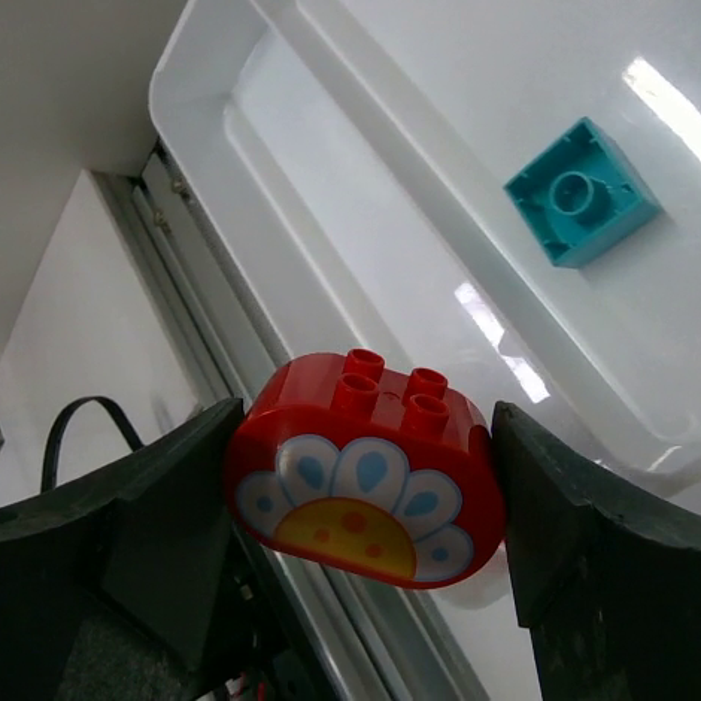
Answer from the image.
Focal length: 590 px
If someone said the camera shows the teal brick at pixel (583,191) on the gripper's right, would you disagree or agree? agree
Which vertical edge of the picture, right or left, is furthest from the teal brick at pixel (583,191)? left
